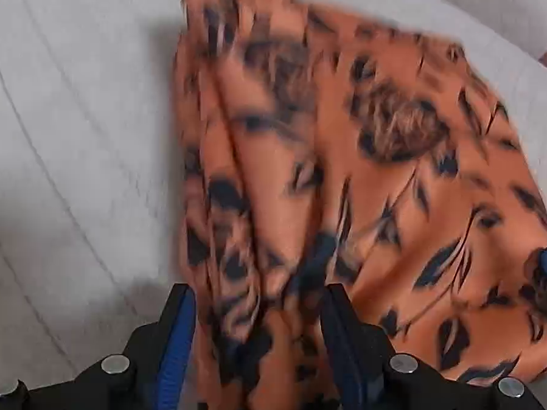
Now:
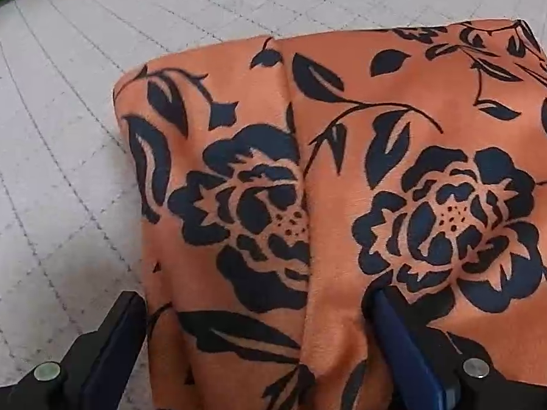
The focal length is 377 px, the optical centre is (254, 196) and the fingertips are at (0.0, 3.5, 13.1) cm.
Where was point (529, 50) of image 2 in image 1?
[460, 60]
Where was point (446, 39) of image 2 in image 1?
[405, 37]
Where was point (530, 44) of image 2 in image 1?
[462, 58]
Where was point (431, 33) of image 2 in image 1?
[395, 30]
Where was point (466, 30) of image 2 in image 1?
[419, 36]
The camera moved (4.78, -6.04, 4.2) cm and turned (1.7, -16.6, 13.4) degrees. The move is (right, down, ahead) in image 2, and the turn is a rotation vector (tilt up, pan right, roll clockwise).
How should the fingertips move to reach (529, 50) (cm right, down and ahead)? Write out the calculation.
Match in image 1: (460, 60)
Lens distortion: too large to triangulate
Estimated depth: about 14.7 cm
Right of the camera: about 14.4 cm
Down from the camera: about -7.7 cm
From the fingertips = (right, down, depth) - fingertips = (14.4, -7.7, 14.7) - (0.0, 3.5, 13.1) = (14.4, -11.2, 1.6) cm
Between the fingers? no
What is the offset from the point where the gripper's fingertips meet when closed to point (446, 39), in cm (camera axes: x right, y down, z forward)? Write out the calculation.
Match in image 1: (405, 37)
Lens distortion: too large to triangulate
Estimated depth: about 14.2 cm
Right of the camera: about 8.6 cm
Down from the camera: about -7.1 cm
From the fingertips = (right, down, depth) - fingertips = (8.6, -7.1, 14.2) - (0.0, 3.5, 13.1) = (8.6, -10.6, 1.1) cm
Between the fingers? no
